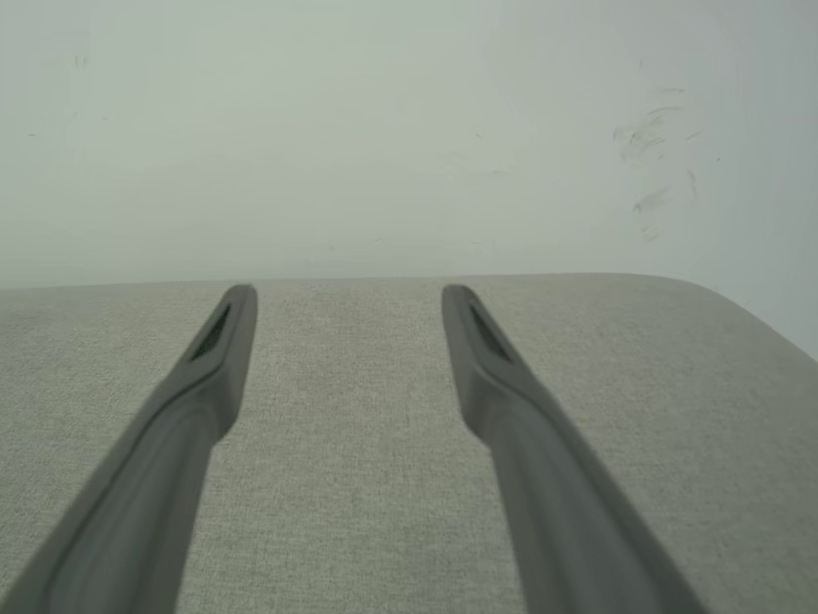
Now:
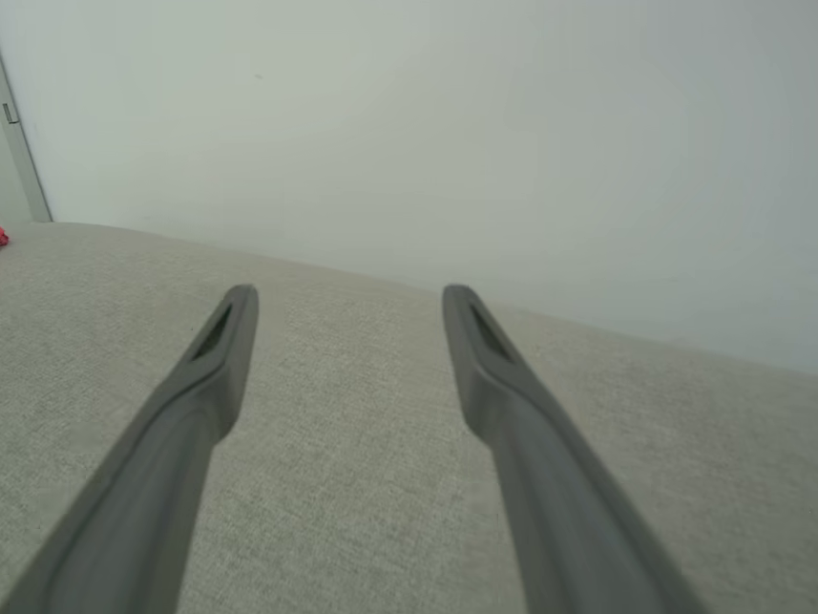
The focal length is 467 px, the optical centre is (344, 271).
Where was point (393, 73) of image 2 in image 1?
[147, 122]
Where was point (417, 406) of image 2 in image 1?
[177, 344]
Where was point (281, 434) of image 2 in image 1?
[83, 381]
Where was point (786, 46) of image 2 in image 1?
[393, 80]
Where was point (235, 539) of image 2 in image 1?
[56, 435]
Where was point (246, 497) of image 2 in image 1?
[61, 416]
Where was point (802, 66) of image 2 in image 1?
[405, 91]
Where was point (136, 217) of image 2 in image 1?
out of view
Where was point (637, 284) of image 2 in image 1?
[356, 248]
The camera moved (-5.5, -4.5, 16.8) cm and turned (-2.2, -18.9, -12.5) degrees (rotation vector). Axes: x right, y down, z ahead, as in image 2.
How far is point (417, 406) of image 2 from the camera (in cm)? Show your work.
Match in image 1: (177, 344)
Lens distortion: small
With the camera's turn undone = (177, 344) rotated by (2.2, 18.9, 12.5) degrees = (328, 303)
Shift in y = 303 − 406 = -103 px
Pixels from centre = 303 − 271 = 32 px
Depth = (focal length × move down − pixels from centre × move ahead) ÷ shift = (467 × (-4.5) − 32 × 16.8) ÷ (-103) = (-2101.5 − 537.6) ÷ (-103) = -2639.1 ÷ (-103) = 25.6 cm
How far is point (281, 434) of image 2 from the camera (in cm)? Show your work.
Match in image 1: (83, 381)
Lens distortion: small
With the camera's turn undone = (83, 381) rotated by (2.2, 18.9, 12.5) degrees = (246, 314)
Shift in y = 314 − 434 = -120 px
Pixels from centre = 314 − 271 = 43 px
Depth = (focal length × move down − pixels from centre × move ahead) ÷ shift = (467 × (-4.5) − 43 × 16.8) ÷ (-120) = (-2101.5 − 722.4) ÷ (-120) = -2823.9 ÷ (-120) = 23.5 cm
